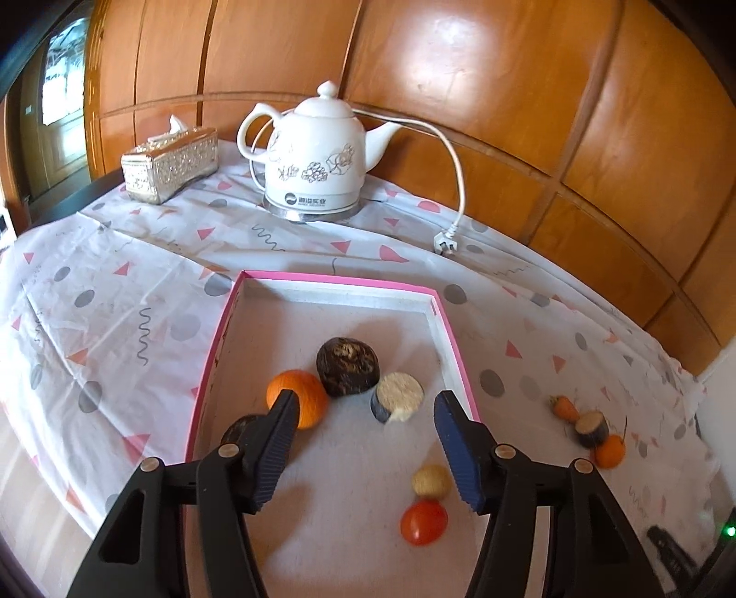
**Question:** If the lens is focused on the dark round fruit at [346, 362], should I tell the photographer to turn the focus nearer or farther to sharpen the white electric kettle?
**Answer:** farther

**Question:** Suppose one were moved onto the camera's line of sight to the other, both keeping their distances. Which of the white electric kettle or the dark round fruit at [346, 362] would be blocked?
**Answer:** the white electric kettle

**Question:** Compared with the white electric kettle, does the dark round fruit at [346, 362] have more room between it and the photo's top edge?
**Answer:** yes

